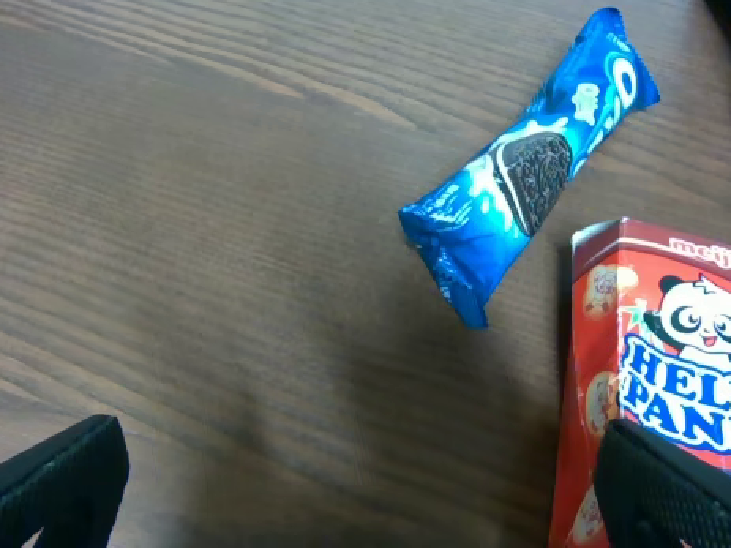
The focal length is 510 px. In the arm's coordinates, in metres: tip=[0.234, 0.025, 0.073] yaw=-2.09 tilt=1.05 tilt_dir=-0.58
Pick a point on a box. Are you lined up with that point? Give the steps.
Box: pixel (684, 392)
Spot straight below the gripper: (326, 513)
Offset right in the image ≈ 0.102 m
Offset up in the image ≈ 0.029 m
Image right, in the arm's axes = (cos(yaw), sin(yaw)) = (cos(-2.09), sin(-2.09)) = (-0.496, -0.868)
Image up, in the arm's axes = (-sin(yaw), cos(yaw)) = (0.868, -0.496)
Move = offset right × image right + offset up × image up = 0.102 × (-0.496, -0.868) + 0.029 × (0.868, -0.496) = (-0.025, -0.103) m
Target = tip + move = (0.234, 0.025) + (-0.025, -0.103) = (0.209, -0.078) m
Length of the move = √((-0.025)² + (-0.103)²) = 0.106 m
Lined up (within 0.02 m)? 0.106 ≥ 0.02, so no
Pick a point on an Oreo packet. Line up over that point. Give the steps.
Oreo packet: pixel (529, 160)
Spot straight below the gripper: (326, 513)
Offset right in the image ≈ 0.071 m
Offset up in the image ≈ 0.120 m
Image right, in the arm's axes = (cos(yaw), sin(yaw)) = (cos(-2.09), sin(-2.09)) = (-0.496, -0.868)
Image up, in the arm's axes = (-sin(yaw), cos(yaw)) = (0.868, -0.496)
Move = offset right × image right + offset up × image up = 0.071 × (-0.496, -0.868) + 0.120 × (0.868, -0.496) = (0.069, -0.121) m
Target = tip + move = (0.234, 0.025) + (0.069, -0.121) = (0.303, -0.096) m
Length of the move = √(0.069² + (-0.121)²) = 0.139 m
Lined up already (within 0.02 m)? 0.139 ≥ 0.02, so no
